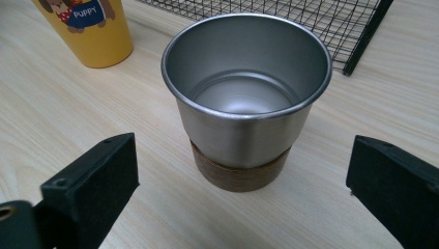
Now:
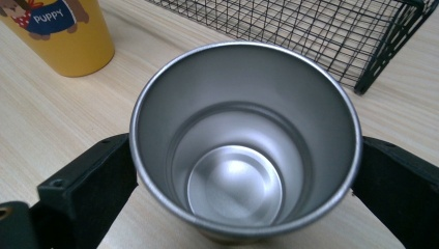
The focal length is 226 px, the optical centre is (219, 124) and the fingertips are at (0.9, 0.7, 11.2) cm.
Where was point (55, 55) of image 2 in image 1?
[86, 47]
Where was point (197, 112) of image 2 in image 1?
[207, 74]
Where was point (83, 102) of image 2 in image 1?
[107, 87]
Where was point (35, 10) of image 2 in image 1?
[75, 7]
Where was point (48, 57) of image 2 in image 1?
[79, 49]
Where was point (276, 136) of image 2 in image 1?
[273, 95]
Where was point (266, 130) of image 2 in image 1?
[265, 90]
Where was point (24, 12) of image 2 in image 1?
[66, 9]
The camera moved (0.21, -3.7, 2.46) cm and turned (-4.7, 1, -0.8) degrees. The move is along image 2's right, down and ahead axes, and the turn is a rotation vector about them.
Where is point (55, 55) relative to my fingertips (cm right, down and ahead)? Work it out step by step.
Match in image 1: (86, 47)
Lens distortion: small
Without the rotation = (86, 47) rotated by (4.7, -1, 0.8) degrees = (77, 23)
Shift in y = 23 - 55 = -32 px
Pixels from centre = 23 - 124 = -101 px
Depth = (focal length * move down - pixels from centre * move ahead) / shift = (226 * (-3.7) - (-101) * 2.46) / (-32) = (-836.2 - (-248.46)) / (-32) = -587.74 / (-32) = 18.4 cm
Right of the camera: about -13.5 cm
Down from the camera: about -5.7 cm
Offset = (right, down, depth) - fingertips = (-13.5, -5.7, 18.4) - (0.9, 0.7, 11.2) = (-14.4, -6.4, 7.2) cm
If I closed now, would that point be between the fingertips? no
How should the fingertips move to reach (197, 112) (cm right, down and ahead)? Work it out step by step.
Match in image 1: (207, 74)
Lens distortion: small
Without the rotation = (207, 74) rotated by (4.7, -1, 0.8) degrees = (204, 54)
Shift in y = 54 - 112 = -58 px
Pixels from centre = 54 - 124 = -70 px
Depth = (focal length * move down - pixels from centre * move ahead) / shift = (226 * (-3.7) - (-70) * 2.46) / (-58) = (-836.2 - (-172.2)) / (-58) = -664 / (-58) = 11.4 cm
Right of the camera = (x - centre x) * depth / focal length = (197 - 219) * 11.4 / 226 = -1.1 cm
Down from the camera = (y - centre y) * depth / focal length = (112 - 124) * 11.4 / 226 = -0.6 cm
Offset = (right, down, depth) - fingertips = (-1.1, -0.6, 11.4) - (0.9, 0.7, 11.2) = (-2.0, -1.3, 0.2) cm
If I closed now, would that point be between the fingertips? maybe
